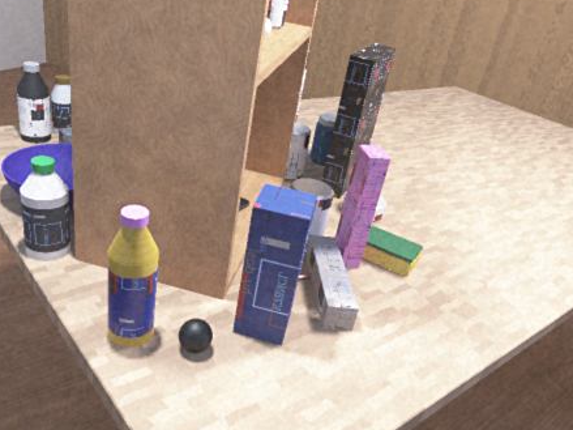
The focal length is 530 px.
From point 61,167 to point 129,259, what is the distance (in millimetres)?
480

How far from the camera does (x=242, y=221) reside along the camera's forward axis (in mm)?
936

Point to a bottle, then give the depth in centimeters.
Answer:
(61, 103), 112.8 centimeters

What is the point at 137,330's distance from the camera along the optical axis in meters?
0.63

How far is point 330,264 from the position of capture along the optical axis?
0.81m

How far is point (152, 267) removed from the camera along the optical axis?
0.60m

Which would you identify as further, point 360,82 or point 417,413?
point 360,82

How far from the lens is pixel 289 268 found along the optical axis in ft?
2.10

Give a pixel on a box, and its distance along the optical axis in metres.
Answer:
(330,284), 0.769 metres

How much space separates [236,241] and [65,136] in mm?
474

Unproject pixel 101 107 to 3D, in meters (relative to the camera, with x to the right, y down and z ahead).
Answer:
(-0.233, -0.134, 0.660)

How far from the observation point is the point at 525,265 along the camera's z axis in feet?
3.30

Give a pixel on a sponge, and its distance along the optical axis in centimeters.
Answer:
(392, 251), 89.3 centimeters

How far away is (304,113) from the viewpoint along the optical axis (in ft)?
5.28

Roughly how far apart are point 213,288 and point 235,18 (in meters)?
0.36

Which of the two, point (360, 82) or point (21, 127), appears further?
point (21, 127)

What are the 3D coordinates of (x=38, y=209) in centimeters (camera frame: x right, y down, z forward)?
(-34.5, -0.7, 72.0)

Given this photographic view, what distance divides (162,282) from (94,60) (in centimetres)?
31.7

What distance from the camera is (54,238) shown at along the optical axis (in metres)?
0.75
